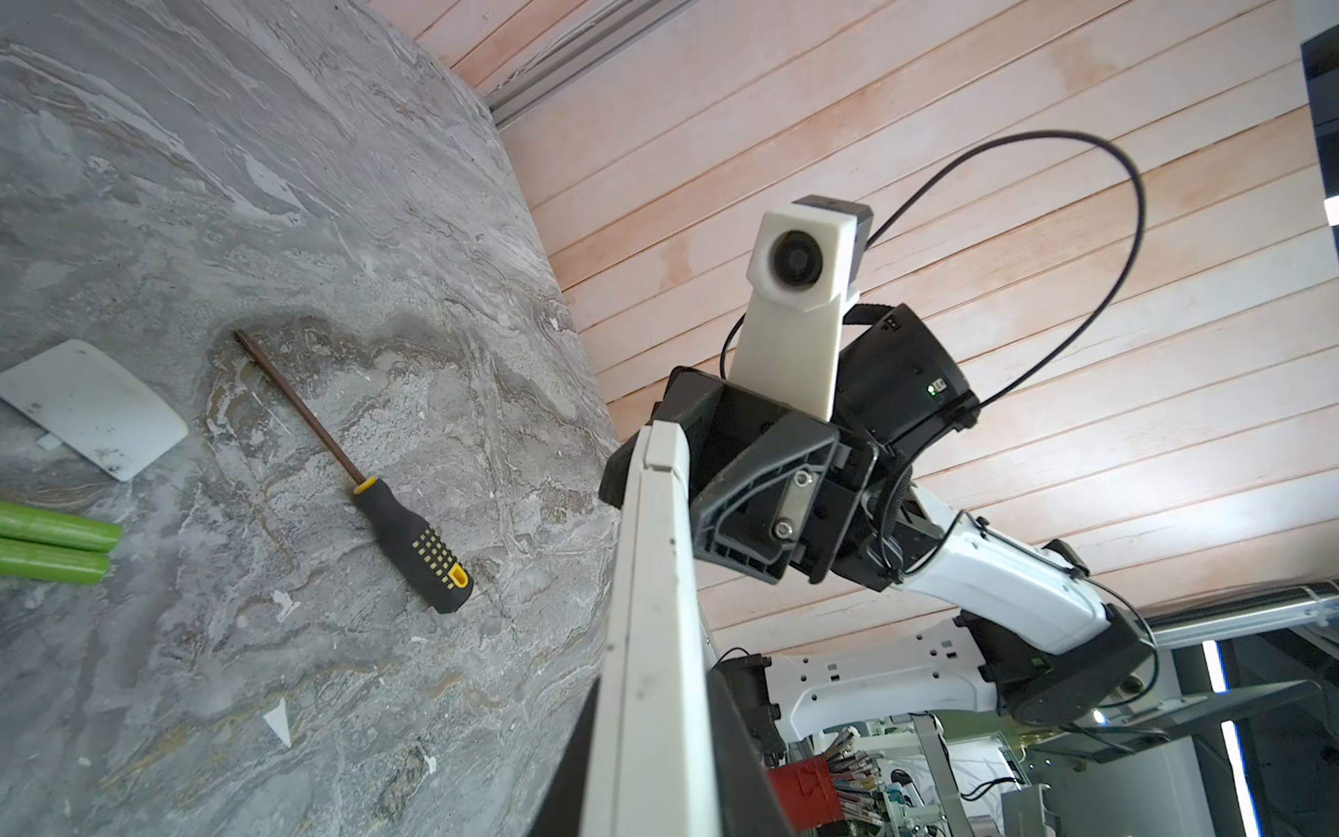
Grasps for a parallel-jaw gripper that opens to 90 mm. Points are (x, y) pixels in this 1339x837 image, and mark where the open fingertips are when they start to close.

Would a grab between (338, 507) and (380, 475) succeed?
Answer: Yes

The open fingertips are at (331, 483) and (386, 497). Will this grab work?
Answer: No

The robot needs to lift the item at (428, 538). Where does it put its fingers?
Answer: [[339, 545], [409, 488]]

